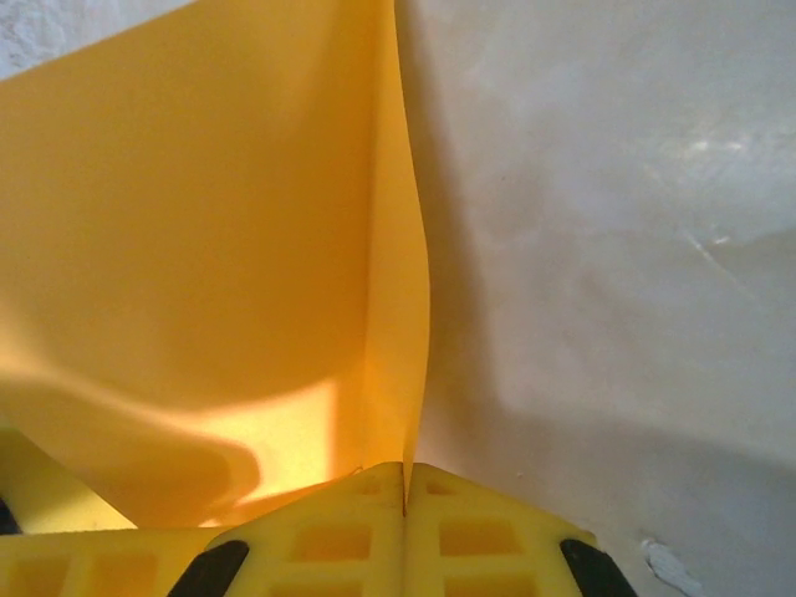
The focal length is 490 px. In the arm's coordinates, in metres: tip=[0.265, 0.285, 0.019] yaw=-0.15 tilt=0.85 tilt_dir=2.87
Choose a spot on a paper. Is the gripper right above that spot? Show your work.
Paper: at (188, 249)
Where the gripper would land: (436, 467)
Offset right in the image ≈ -0.051 m
Offset up in the image ≈ 0.041 m
Image right, in the arm's axes = (cos(yaw), sin(yaw)) = (cos(-0.15), sin(-0.15)) = (0.989, -0.149)
Image up, in the arm's axes = (-sin(yaw), cos(yaw)) = (0.149, 0.989)
Move = offset right × image right + offset up × image up = -0.051 × (0.989, -0.149) + 0.041 × (0.149, 0.989) = (-0.044, 0.048) m
Goal = tip + move = (0.265, 0.285) + (-0.044, 0.048) = (0.221, 0.333) m
Distance to move = √((-0.044)² + 0.048²) = 0.065 m
Lined up (within 0.02 m)? 0.065 ≥ 0.02, so no
